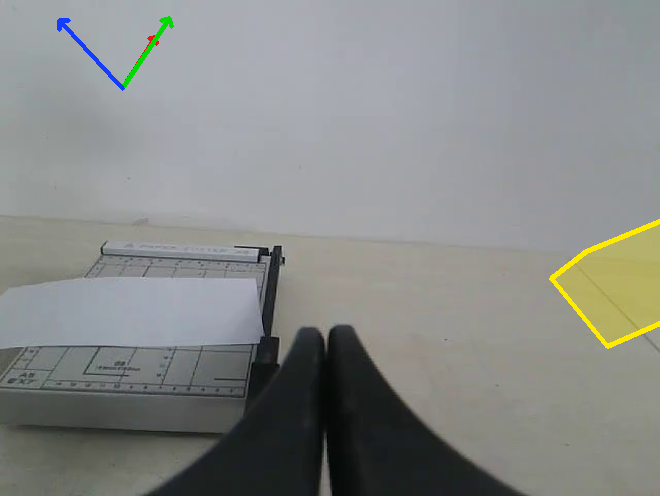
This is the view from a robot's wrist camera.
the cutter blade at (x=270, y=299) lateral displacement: left 5.1 cm
